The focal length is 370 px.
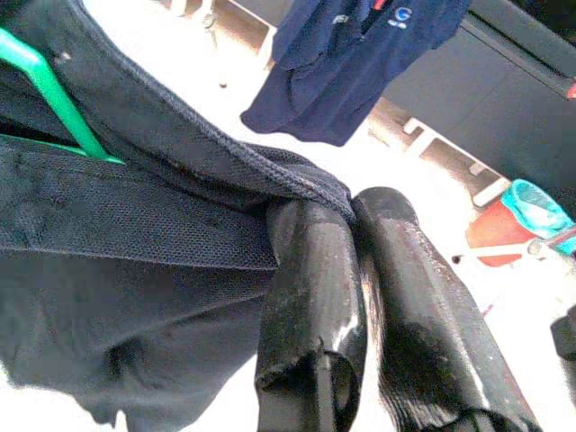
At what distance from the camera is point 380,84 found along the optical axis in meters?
0.934

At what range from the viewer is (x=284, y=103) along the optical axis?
2.989 feet

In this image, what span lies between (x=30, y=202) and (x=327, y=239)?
0.091 m

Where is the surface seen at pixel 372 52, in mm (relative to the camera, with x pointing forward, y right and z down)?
(833, 193, -366)

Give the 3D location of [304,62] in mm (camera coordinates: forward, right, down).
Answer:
(790, 35, -325)

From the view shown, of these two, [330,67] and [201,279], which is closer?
[201,279]

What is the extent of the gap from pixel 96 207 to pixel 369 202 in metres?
0.076

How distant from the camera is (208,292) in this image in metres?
0.115

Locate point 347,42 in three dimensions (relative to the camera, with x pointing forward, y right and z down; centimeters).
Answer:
(79.0, 13.0, -36.9)

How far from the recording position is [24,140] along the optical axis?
115mm

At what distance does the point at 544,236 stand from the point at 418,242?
1.282 meters

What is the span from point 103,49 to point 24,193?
5.4 cm

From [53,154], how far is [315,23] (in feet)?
2.406

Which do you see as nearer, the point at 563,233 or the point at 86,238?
the point at 86,238

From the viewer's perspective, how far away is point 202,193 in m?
0.100

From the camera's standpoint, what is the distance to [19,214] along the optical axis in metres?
0.103

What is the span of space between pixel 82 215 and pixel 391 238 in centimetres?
8.5

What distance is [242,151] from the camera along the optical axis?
3.10 inches

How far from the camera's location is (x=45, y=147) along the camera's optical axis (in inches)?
4.44

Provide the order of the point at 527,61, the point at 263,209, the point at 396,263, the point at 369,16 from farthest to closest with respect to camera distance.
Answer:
the point at 527,61 → the point at 369,16 → the point at 263,209 → the point at 396,263

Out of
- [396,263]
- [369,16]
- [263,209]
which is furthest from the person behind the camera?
[369,16]

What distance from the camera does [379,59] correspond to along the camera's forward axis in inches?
33.86
